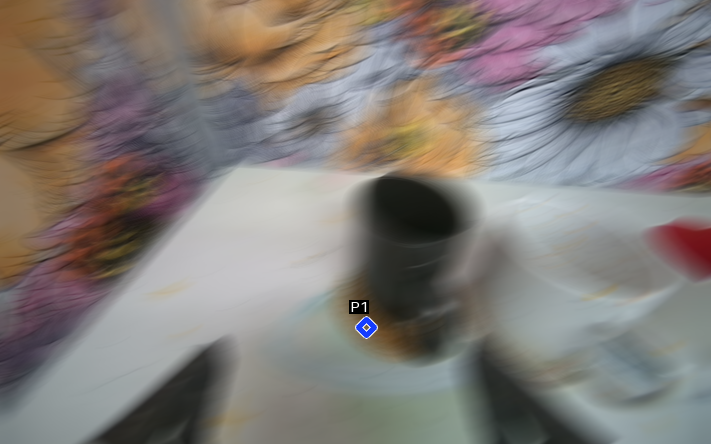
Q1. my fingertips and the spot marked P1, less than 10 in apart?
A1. yep

